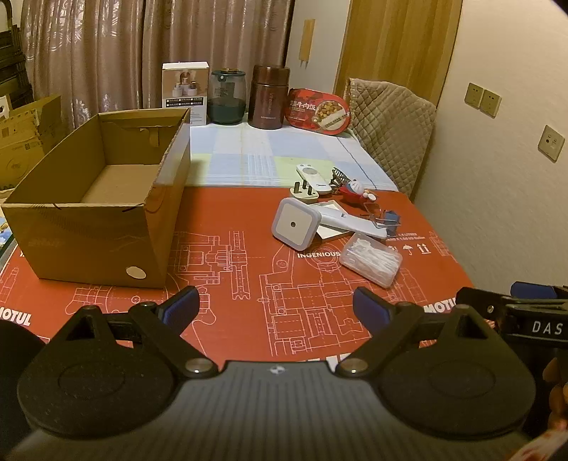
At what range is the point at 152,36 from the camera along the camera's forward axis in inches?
43.42

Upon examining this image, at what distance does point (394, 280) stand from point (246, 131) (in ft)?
1.885

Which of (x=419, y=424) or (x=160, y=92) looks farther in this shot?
(x=160, y=92)

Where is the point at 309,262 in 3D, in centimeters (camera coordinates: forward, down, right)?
(37.8, 5.5, 4.7)

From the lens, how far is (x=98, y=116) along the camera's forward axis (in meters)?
0.432

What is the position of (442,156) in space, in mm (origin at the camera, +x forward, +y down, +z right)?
(950, -291, 710)

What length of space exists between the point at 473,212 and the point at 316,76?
2.769 feet

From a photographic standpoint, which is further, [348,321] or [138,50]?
[138,50]

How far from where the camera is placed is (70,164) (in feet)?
1.166

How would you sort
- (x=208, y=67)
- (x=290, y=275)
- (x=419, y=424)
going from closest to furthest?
1. (x=419, y=424)
2. (x=290, y=275)
3. (x=208, y=67)

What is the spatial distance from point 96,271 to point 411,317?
329 millimetres

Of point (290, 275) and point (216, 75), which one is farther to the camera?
point (216, 75)

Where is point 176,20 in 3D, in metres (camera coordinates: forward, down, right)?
(1.121, -1.195, -0.588)

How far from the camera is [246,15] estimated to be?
1.188 metres

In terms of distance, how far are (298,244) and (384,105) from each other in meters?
0.744

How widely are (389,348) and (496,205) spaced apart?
98.8 cm

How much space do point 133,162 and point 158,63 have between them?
117.4 cm

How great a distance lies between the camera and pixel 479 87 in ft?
2.247

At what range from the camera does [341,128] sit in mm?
772

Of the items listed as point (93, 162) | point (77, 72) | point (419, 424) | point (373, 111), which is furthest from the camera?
point (77, 72)

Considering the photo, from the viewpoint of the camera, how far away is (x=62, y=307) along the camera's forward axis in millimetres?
245

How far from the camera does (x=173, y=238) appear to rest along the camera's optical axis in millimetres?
380

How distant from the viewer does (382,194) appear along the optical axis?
0.563 meters
